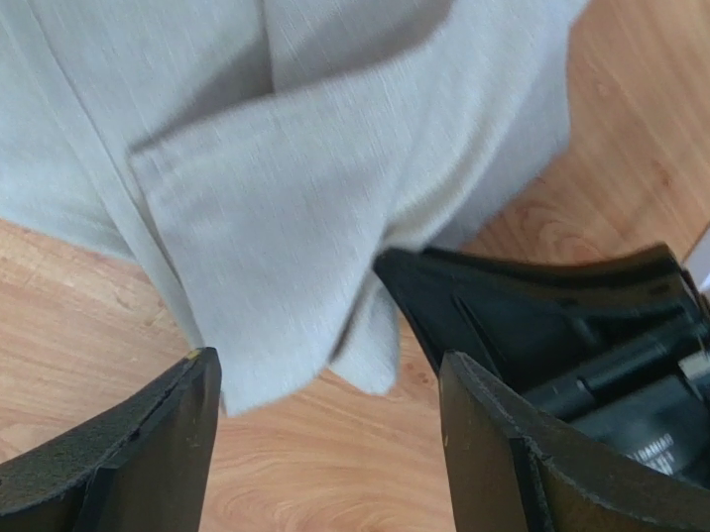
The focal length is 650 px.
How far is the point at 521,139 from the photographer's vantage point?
0.992ft

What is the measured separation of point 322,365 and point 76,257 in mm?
111

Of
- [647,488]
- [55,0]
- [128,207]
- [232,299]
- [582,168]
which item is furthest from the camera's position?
[582,168]

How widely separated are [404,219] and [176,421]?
0.18 m

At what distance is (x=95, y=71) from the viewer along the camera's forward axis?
21.2 centimetres

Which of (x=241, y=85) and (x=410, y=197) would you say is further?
(x=410, y=197)

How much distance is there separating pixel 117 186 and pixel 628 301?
0.626 feet

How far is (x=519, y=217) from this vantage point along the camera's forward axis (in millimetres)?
337

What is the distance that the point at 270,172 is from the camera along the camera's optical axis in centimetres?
24.0

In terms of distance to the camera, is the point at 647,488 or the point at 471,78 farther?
the point at 471,78

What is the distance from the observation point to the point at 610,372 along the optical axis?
23.5cm

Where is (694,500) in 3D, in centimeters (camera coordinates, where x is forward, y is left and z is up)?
(6.9, -3.6, -2.5)

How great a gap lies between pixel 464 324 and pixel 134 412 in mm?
184

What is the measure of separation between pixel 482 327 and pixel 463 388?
144 millimetres

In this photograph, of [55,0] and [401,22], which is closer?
[55,0]

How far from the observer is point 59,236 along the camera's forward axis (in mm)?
228

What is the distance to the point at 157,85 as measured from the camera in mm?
223

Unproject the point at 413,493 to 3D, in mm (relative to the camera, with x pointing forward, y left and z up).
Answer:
(392, -35, -140)

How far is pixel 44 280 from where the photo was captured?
23.1 cm

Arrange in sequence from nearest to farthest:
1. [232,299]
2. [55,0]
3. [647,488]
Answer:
1. [647,488]
2. [55,0]
3. [232,299]

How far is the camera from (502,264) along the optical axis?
283 mm

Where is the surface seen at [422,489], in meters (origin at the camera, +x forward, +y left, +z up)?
(0.396, -0.042, -0.139)

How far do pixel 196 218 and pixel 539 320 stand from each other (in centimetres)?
13.7
